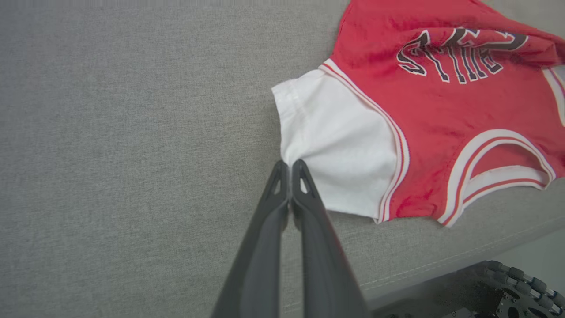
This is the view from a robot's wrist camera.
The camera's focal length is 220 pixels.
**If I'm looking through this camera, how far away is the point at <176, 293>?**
15 cm

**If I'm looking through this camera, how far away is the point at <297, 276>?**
16 cm

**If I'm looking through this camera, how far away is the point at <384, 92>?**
21 cm

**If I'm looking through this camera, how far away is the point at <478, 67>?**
24 cm

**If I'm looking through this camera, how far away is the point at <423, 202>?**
19 cm

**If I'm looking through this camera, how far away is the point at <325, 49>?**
22 cm

